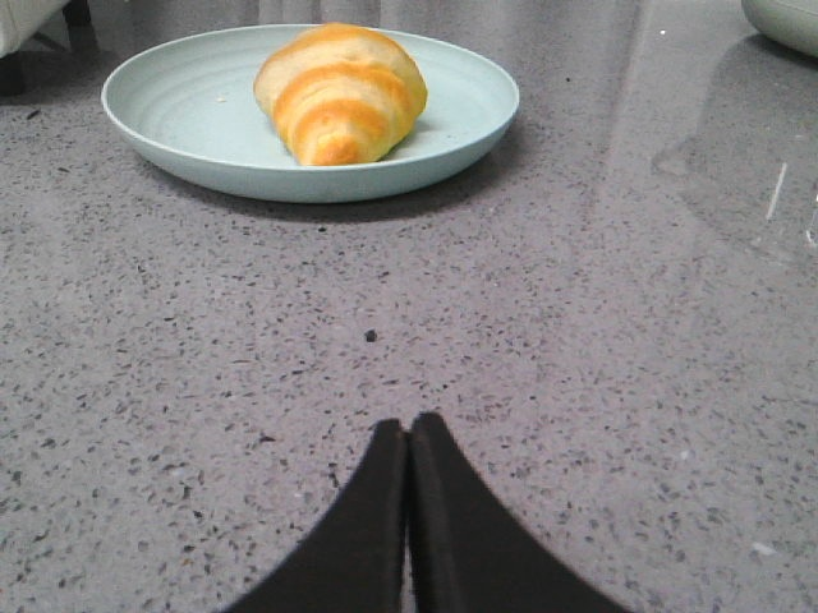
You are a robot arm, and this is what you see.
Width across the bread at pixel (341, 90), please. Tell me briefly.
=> Width-wise, the bread at pixel (341, 90) comes in at 2.8 inches.
